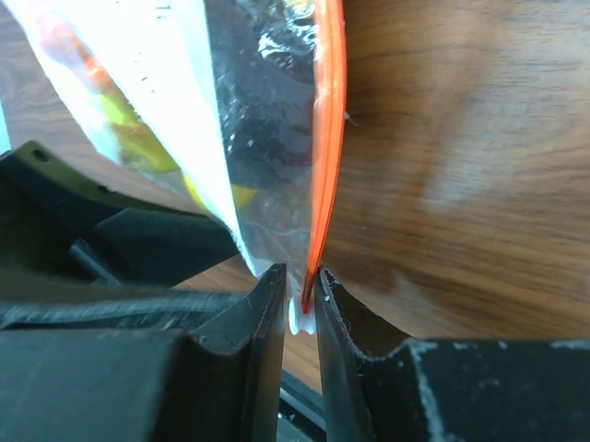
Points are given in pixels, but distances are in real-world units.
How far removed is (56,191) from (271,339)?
14.3cm

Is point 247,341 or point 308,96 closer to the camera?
point 247,341

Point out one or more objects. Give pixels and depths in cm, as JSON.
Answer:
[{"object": "zip strip", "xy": [329, 138], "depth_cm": 10.5}, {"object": "bag", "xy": [258, 120], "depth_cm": 11.2}, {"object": "white slider", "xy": [300, 318], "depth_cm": 14.1}]

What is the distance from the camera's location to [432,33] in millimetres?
127

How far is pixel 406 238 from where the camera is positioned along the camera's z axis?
0.154 m

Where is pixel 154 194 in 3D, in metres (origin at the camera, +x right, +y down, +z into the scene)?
(-0.121, -0.026, 0.295)

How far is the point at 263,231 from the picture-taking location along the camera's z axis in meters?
0.132

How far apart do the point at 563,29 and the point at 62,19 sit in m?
0.183

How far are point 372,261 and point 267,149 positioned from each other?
0.259 feet

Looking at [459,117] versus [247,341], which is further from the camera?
[459,117]

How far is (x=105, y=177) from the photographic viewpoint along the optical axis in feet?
1.170

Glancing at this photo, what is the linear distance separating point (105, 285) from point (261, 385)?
9.6 centimetres

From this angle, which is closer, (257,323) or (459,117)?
(257,323)

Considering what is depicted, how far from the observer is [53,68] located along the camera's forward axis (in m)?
0.177

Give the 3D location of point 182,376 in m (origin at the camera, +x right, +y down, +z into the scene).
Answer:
(-0.011, 0.014, 0.033)

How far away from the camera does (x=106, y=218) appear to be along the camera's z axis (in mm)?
178

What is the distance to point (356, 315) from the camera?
9.1cm

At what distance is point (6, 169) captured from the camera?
0.159 metres
